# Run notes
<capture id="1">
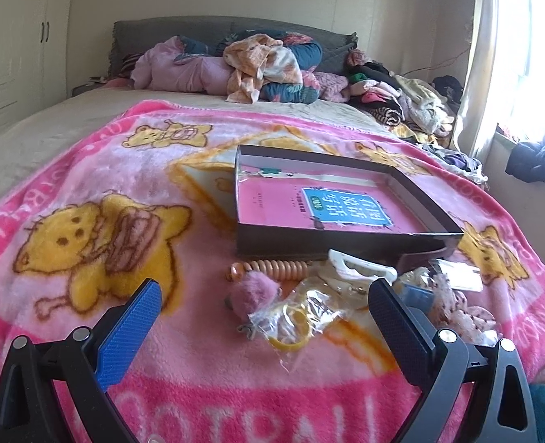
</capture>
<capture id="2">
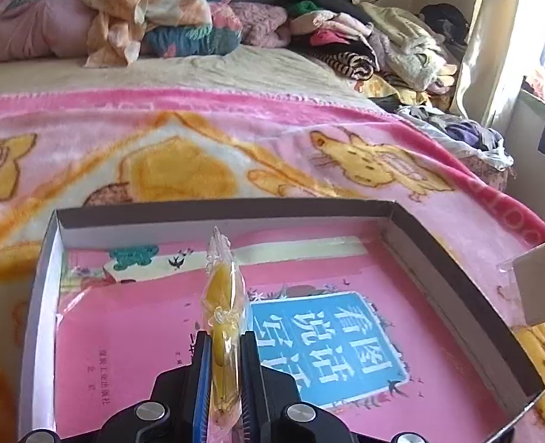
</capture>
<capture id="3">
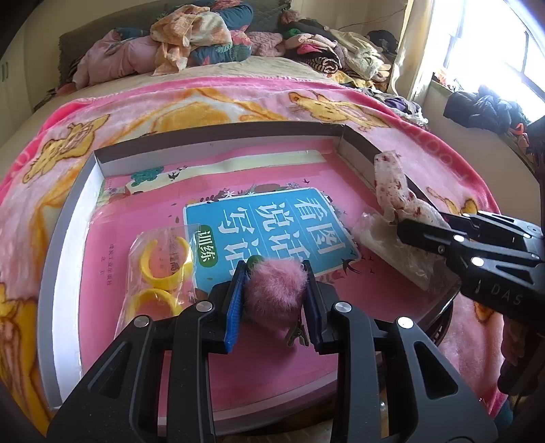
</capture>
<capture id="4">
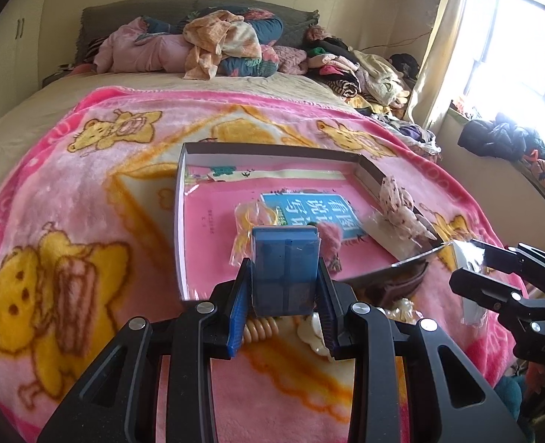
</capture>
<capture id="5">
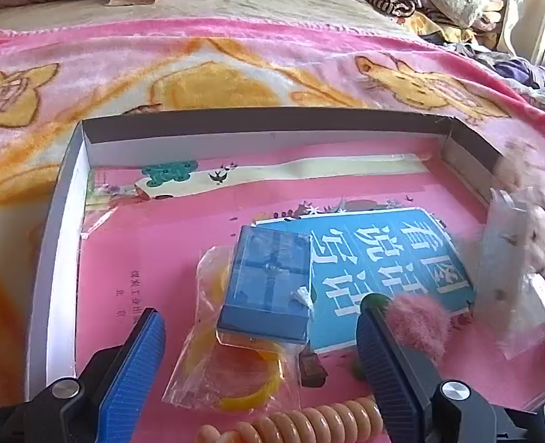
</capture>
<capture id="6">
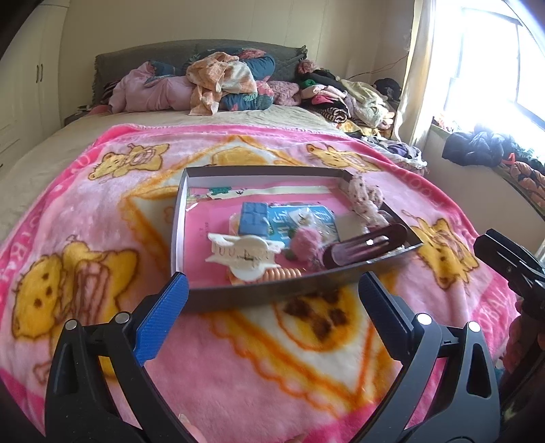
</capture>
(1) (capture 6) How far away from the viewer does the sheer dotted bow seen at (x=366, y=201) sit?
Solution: Roughly 26.4 centimetres
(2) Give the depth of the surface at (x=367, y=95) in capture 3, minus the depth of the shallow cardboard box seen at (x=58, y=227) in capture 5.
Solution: 35.0 centimetres
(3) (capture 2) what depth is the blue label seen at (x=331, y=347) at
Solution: Roughly 21.5 centimetres
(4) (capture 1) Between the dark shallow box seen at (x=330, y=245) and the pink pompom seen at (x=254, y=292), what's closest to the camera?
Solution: The pink pompom
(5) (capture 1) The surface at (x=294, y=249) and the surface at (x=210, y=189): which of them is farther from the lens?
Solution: The surface at (x=210, y=189)
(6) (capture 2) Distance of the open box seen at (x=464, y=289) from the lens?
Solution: Roughly 25.7 centimetres
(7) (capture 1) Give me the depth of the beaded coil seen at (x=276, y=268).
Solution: Roughly 22.0 centimetres
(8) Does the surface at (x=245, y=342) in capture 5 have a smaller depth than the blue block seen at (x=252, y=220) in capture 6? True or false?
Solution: True
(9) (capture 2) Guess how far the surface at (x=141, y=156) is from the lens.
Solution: Roughly 38.2 centimetres
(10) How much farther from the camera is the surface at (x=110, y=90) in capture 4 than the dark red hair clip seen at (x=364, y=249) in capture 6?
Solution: 24.7 centimetres
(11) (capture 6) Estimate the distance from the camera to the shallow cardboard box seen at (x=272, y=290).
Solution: Roughly 16.7 centimetres
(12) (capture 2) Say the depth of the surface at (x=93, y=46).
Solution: Roughly 84.7 centimetres
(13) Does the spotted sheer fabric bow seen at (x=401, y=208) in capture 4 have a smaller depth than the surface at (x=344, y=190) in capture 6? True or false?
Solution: True
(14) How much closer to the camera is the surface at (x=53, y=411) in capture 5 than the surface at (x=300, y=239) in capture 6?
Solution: 15.7 centimetres
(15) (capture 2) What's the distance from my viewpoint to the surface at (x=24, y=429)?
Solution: Roughly 9.9 centimetres
